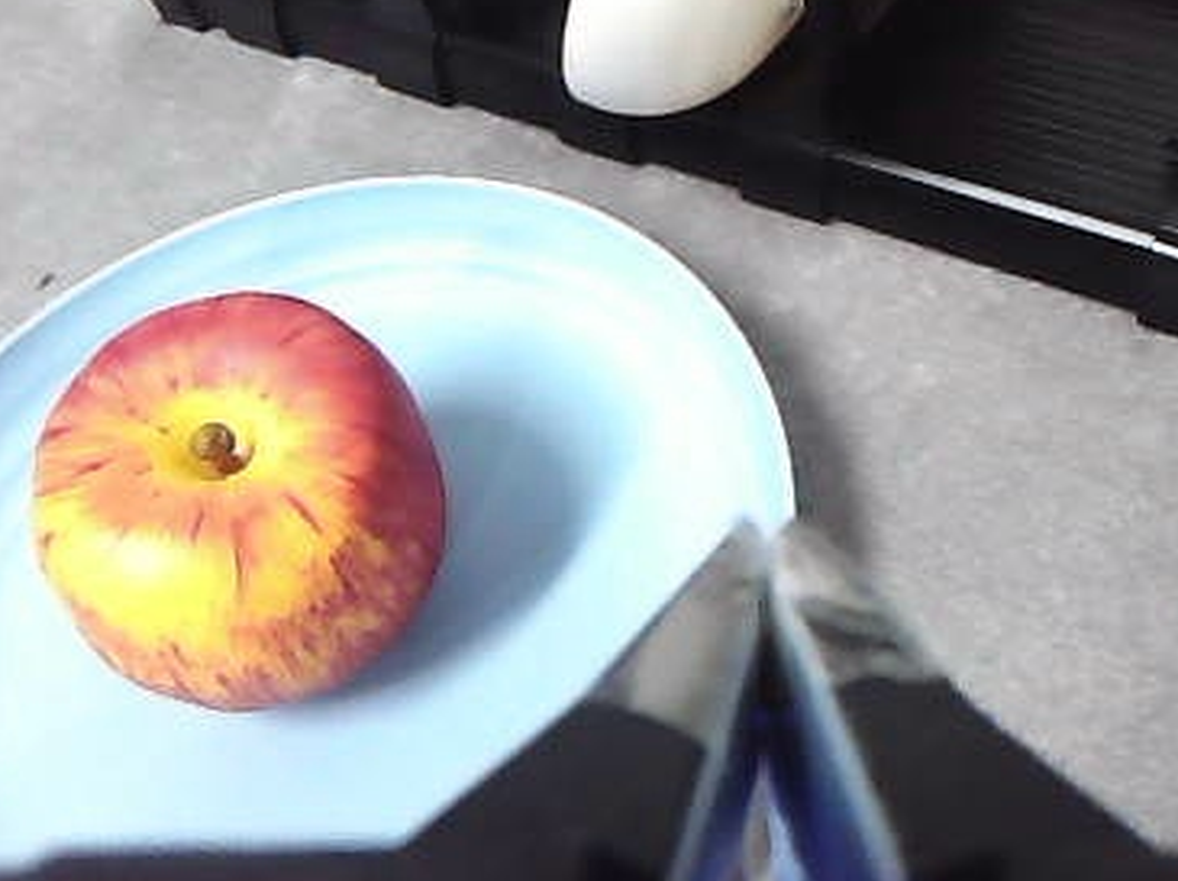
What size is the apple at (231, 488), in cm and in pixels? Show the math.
Physical span ≈ 7.4 cm
Opposite edges: (129, 327), (351, 676)
Span in the image = √((351 − 129)² + (676 − 327)²) = 414 px
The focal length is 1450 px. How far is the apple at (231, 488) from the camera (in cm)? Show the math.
Depth = focal length × physical span ÷ span in the image = 1450 × 7.4 ÷ 414 = 25.9 cm
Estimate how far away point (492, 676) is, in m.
0.28
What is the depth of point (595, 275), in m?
0.33
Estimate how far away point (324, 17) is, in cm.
39.1
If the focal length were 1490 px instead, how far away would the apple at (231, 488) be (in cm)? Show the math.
Depth = focal length × physical span ÷ span in the image = 1490 × 7.4 ÷ 414 = 26.6 cm
